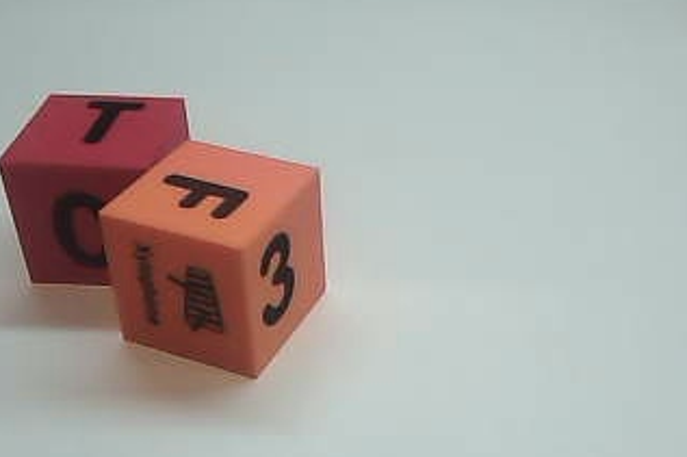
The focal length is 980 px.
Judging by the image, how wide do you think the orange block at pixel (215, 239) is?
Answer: 7.6 centimetres
